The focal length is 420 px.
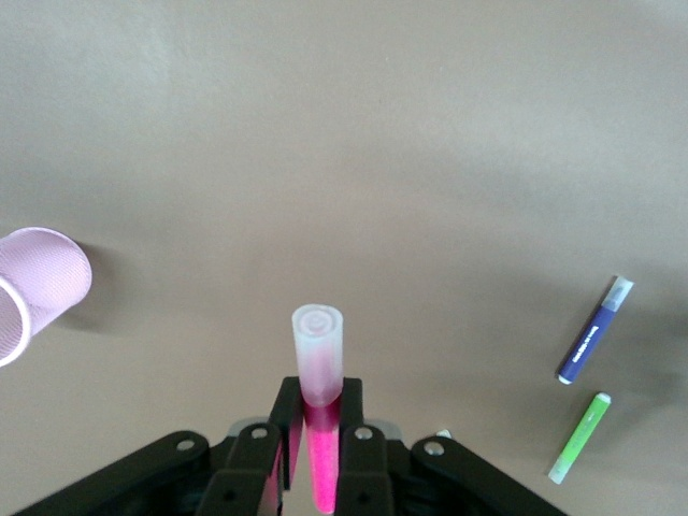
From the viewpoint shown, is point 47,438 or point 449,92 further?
point 47,438

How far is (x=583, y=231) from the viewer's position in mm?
413

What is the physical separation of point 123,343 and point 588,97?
1.647ft

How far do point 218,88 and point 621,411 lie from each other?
1.850 ft

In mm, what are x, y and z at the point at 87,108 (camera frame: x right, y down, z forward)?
(-217, -129, 345)

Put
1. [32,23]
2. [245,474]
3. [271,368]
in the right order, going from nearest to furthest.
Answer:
[245,474], [32,23], [271,368]

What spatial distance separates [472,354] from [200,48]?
0.392 m

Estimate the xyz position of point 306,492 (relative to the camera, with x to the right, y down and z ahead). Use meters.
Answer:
(-0.049, 0.280, 0.503)

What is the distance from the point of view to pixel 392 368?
452 millimetres

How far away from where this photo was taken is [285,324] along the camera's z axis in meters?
0.425

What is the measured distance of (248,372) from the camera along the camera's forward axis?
44.1cm

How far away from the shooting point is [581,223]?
1.345ft

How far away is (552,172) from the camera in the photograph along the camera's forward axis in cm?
39.0

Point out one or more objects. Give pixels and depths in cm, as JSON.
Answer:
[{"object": "pale pink cup", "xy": [38, 290], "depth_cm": 32.4}, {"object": "pink marker", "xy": [319, 360], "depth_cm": 13.3}]

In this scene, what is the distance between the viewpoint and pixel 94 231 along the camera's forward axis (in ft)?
1.247

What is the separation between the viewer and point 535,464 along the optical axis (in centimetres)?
51.5

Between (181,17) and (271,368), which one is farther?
(271,368)

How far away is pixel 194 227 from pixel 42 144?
140 mm
